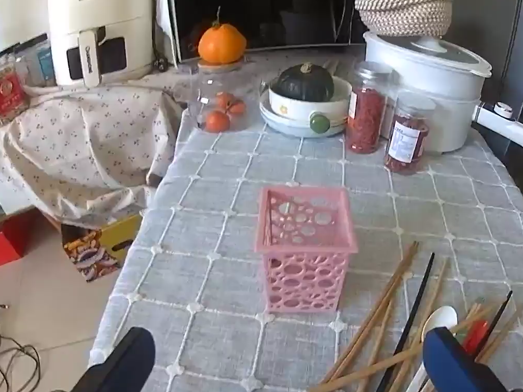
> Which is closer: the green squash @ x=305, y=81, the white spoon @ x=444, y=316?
the white spoon
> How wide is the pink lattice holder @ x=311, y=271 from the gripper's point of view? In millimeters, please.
~75 mm
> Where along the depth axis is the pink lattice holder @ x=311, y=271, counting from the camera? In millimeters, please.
~257 mm
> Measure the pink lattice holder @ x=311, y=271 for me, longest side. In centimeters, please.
~12 cm
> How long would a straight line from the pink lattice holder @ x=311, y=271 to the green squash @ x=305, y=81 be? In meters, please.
~0.37 m
